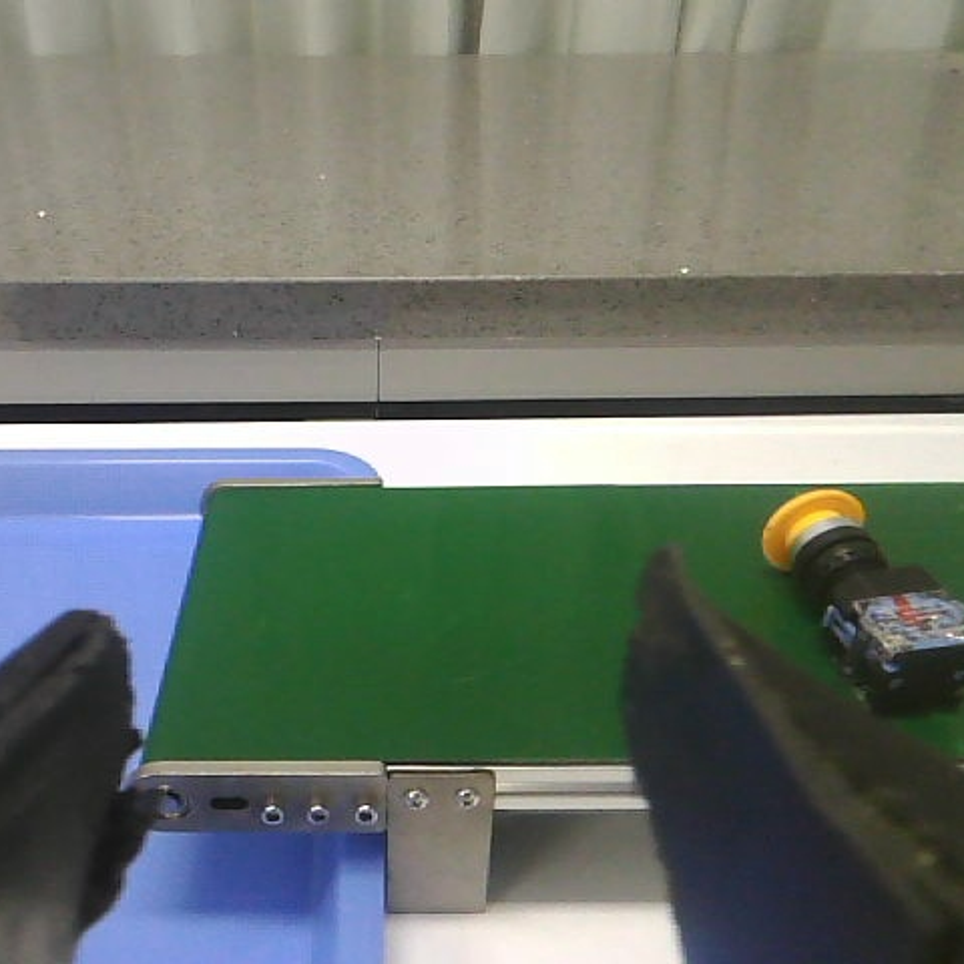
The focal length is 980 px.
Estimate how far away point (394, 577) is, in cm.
38.6
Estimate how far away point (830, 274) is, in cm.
56.4
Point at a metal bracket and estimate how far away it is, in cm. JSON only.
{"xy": [438, 808], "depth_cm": 31.4}
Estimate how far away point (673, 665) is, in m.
0.099
